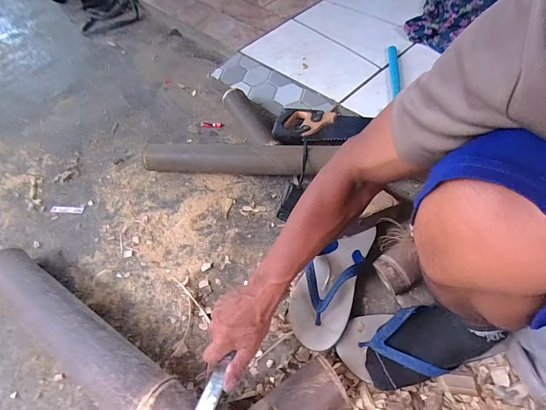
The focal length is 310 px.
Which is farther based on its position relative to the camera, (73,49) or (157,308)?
(73,49)

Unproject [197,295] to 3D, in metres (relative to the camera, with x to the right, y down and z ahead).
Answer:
(-0.150, 0.181, 0.630)

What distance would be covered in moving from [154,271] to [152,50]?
2.713 feet

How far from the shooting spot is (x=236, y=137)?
0.851 meters

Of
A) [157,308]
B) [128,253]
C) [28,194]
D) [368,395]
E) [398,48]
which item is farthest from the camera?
[398,48]

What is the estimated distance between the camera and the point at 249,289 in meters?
0.477

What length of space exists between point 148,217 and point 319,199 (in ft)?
1.627

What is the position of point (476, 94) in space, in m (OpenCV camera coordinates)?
(0.124, -0.067, 0.188)

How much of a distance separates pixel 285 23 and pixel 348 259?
35.28 inches

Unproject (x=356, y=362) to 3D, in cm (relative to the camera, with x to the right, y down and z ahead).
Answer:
(13.9, 26.2, 51.8)

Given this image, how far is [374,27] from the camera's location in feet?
3.561

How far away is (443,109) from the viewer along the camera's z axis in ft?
0.739

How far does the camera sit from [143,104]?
0.977 m

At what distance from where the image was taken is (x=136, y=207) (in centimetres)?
76.4

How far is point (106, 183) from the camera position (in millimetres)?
819

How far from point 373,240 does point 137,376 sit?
464 mm

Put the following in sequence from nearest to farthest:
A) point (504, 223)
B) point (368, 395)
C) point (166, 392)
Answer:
point (504, 223) < point (166, 392) < point (368, 395)

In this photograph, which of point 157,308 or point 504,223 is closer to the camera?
point 504,223

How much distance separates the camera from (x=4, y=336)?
2.057 ft

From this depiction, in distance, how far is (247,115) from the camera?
0.791 metres

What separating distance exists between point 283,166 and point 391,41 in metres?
0.684

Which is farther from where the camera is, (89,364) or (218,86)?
(218,86)

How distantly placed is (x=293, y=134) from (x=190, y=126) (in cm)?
32.7
